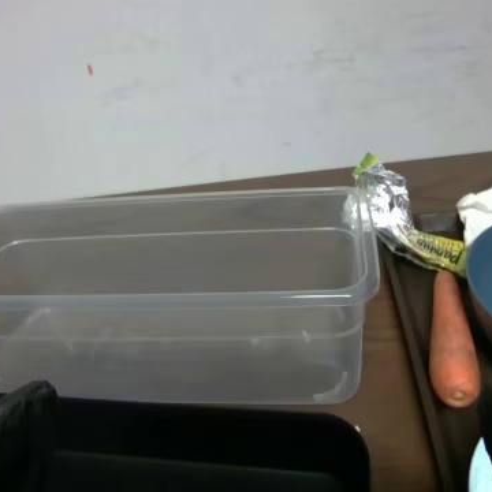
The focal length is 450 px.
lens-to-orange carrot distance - 25.7 cm
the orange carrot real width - 2.6 cm
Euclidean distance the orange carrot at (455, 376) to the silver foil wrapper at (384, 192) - 20.6 cm
